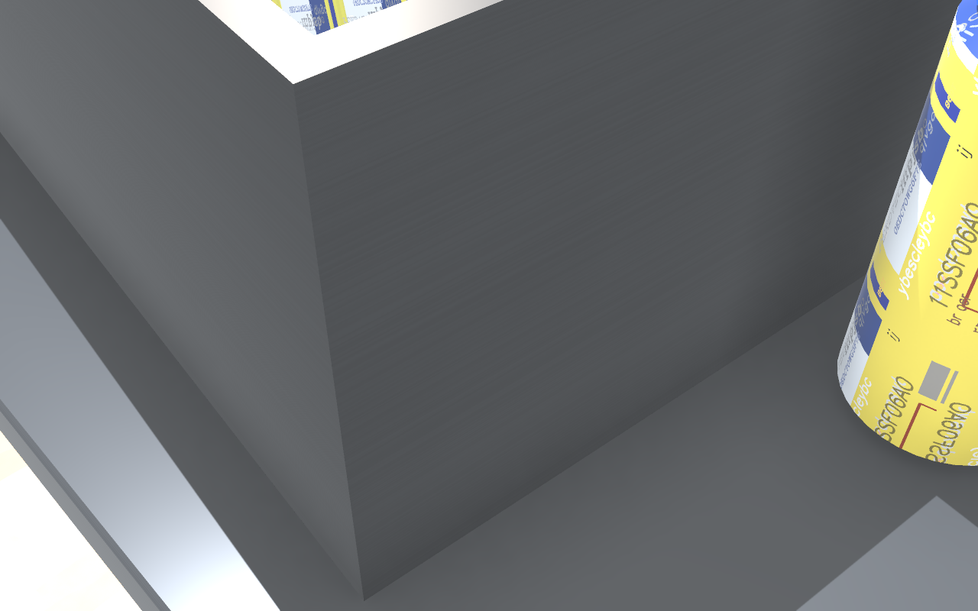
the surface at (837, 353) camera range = 37.8 centimeters
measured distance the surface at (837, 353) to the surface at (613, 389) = 9.3 centimeters
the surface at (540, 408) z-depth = 31.1 centimeters
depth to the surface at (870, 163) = 35.3 centimeters
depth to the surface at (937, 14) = 32.3 centimeters
